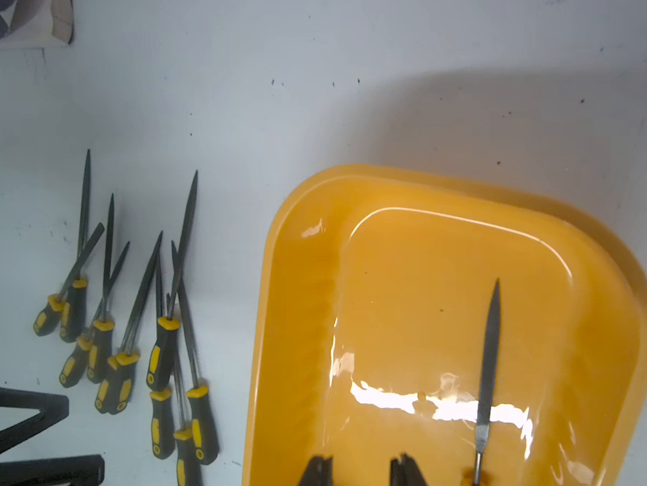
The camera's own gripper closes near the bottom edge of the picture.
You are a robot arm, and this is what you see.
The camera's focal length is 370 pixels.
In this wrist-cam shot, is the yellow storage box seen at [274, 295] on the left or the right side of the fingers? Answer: I'm going with left.
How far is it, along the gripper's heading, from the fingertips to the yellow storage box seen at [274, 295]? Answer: About 10.5cm, forward only.
